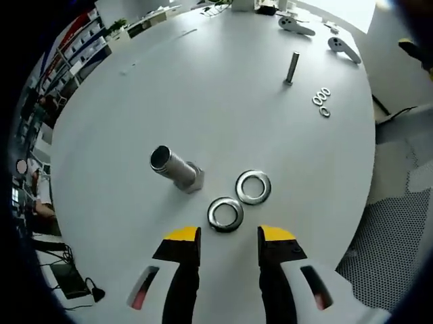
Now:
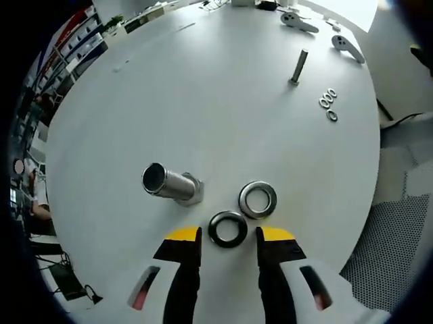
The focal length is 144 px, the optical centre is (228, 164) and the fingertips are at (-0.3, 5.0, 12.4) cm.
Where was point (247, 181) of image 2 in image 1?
[244, 169]
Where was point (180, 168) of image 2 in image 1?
[183, 159]
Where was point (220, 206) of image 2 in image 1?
[218, 192]
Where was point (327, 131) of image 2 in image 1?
[321, 127]
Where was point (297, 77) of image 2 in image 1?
[290, 78]
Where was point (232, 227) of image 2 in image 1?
[230, 212]
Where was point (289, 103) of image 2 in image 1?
[283, 101]
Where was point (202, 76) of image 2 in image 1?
[204, 78]
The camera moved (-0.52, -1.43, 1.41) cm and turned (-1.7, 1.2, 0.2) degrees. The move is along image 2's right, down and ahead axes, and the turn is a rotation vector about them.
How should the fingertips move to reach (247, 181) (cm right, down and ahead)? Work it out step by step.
In image 1: (244, 169)
Lens distortion: small
Corrected for the turn = (244, 169) rotated by (1.7, -1.2, -0.2) degrees = (241, 165)
Parallax in y = 165 - 181 = -16 px
Pixels from centre = 165 - 164 = 1 px
Depth = (focal length * move down - pixels from centre * move ahead) / parallax = (144 * (-1.43) - 1 * 1.41) / (-16) = (-205.92 - 1.41) / (-16) = -207.33 / (-16) = 13.0 cm
Right of the camera = (x - centre x) * depth / focal length = (247 - 228) * 13.0 / 144 = 1.7 cm
Down from the camera = (y - centre y) * depth / focal length = (181 - 164) * 13.0 / 144 = 1.5 cm
Offset = (right, down, depth) - fingertips = (1.7, 1.5, 13.0) - (-0.3, 5.0, 12.4) = (2.0, -3.5, 0.6) cm
Would closing now pinch that exact spot? no
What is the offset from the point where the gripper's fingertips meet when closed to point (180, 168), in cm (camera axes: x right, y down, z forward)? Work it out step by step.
In image 1: (183, 159)
Lens distortion: small
Corrected for the turn = (183, 159) rotated by (1.7, -1.2, -0.2) degrees = (180, 155)
Parallax in y = 155 - 168 = -13 px
Pixels from centre = 155 - 164 = -9 px
Depth = (focal length * move down - pixels from centre * move ahead) / parallax = (144 * (-1.43) - (-9) * 1.41) / (-13) = (-205.92 - (-12.69)) / (-13) = -193.23 / (-13) = 14.9 cm
Right of the camera ≈ -5.1 cm
Down from the camera ≈ 0.4 cm
Offset = (right, down, depth) - fingertips = (-5.1, 0.4, 14.9) - (-0.3, 5.0, 12.4) = (-4.8, -4.6, 2.5) cm
Would closing now pinch that exact spot? no
